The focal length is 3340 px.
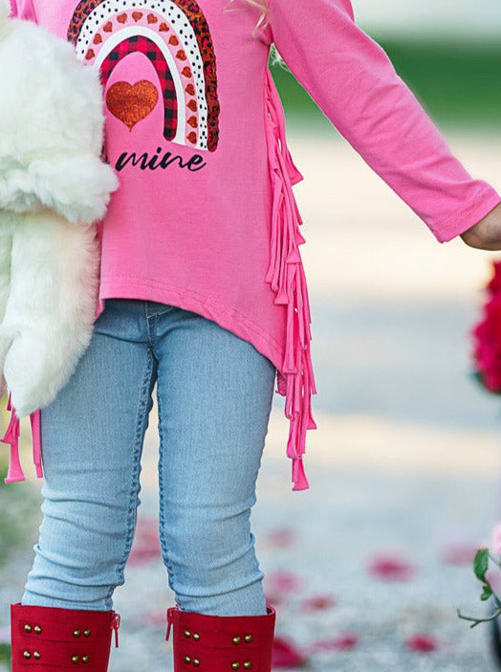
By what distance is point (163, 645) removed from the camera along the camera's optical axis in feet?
20.7

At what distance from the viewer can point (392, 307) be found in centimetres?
1298

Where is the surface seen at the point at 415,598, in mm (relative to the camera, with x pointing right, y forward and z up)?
(337, 6875, -537)

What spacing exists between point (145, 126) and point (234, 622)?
63 cm

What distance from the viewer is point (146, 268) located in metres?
4.00

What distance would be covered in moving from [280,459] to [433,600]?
2.53m

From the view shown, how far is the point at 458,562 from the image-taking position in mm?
7365

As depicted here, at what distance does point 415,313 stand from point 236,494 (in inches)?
345

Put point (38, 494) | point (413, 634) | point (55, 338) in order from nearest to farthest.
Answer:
1. point (55, 338)
2. point (413, 634)
3. point (38, 494)

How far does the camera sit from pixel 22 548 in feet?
24.6

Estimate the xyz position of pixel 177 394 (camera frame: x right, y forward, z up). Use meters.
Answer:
(-0.09, 4.10, -0.07)

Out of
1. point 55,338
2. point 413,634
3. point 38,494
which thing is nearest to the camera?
point 55,338

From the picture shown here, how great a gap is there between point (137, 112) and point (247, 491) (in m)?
0.49

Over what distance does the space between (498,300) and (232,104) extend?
69.5 inches

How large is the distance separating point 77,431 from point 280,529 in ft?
12.5

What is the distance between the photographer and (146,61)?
4015 mm

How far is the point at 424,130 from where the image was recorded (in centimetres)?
415

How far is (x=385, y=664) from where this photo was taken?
19.9 feet

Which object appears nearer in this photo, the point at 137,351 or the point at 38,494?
the point at 137,351

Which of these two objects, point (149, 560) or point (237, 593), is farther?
point (149, 560)

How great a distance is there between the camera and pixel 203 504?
408cm

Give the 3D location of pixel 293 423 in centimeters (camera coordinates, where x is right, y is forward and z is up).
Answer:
(5, 421, -11)

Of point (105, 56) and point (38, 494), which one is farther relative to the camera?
point (38, 494)
